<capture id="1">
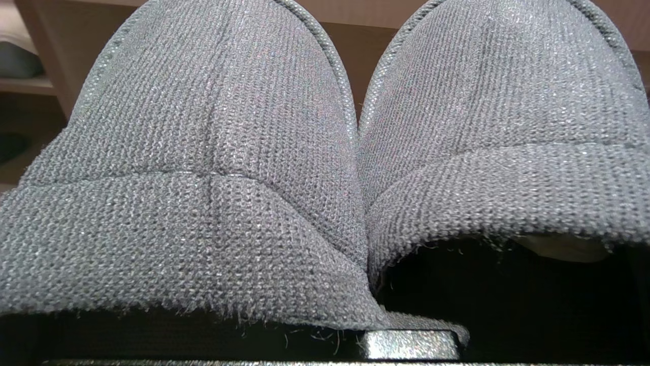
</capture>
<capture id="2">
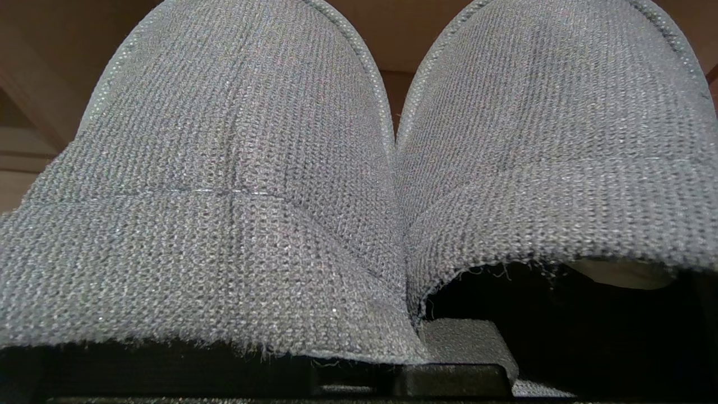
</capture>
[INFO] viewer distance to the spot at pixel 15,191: 79.9cm.
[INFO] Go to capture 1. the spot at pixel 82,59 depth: 68.0cm.
